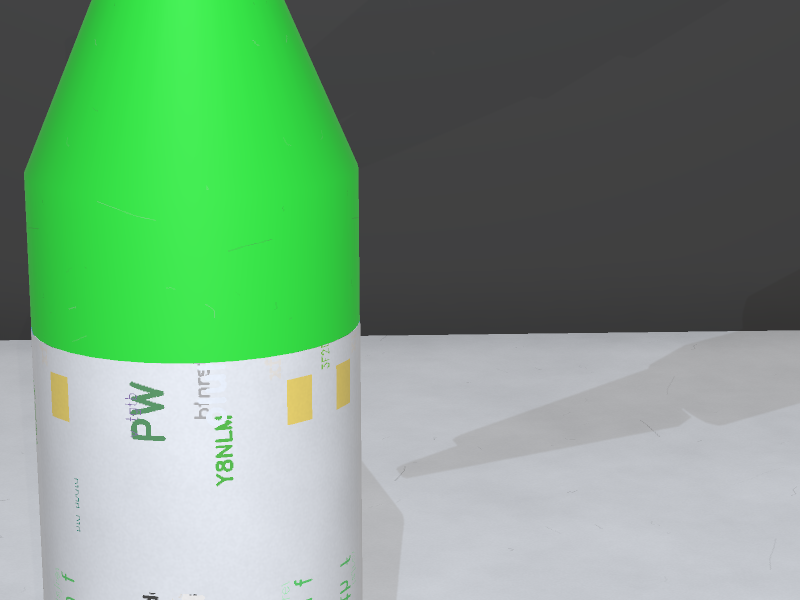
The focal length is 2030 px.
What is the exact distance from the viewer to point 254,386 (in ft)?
1.44

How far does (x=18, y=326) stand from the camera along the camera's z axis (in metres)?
1.05

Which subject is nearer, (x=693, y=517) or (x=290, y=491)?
(x=290, y=491)

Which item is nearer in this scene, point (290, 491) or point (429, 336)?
point (290, 491)

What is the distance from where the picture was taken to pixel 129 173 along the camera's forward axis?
1.408 ft

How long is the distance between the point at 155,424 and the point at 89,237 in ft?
0.14

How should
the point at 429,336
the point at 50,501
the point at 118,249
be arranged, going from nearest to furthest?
the point at 118,249 → the point at 50,501 → the point at 429,336

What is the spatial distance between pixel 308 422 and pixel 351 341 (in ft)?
0.08

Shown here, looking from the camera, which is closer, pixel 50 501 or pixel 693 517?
pixel 50 501

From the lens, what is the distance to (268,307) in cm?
43.8

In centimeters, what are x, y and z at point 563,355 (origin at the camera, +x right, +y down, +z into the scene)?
(8.2, 2.8, 101.8)

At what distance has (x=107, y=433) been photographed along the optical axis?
17.44 inches

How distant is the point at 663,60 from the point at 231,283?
2.073ft

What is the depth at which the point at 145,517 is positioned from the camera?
444 millimetres

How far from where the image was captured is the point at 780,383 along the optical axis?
96.7 centimetres

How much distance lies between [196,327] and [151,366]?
0.01 meters

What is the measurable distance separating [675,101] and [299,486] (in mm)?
623

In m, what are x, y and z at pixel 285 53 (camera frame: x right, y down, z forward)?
(-0.025, -0.054, 0.445)

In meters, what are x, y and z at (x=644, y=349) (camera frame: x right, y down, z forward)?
(0.124, 0.025, 1.029)

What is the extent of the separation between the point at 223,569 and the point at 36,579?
29.2 centimetres

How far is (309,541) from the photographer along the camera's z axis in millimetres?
456

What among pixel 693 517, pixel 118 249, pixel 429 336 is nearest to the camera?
pixel 118 249

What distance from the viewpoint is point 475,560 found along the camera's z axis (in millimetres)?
739
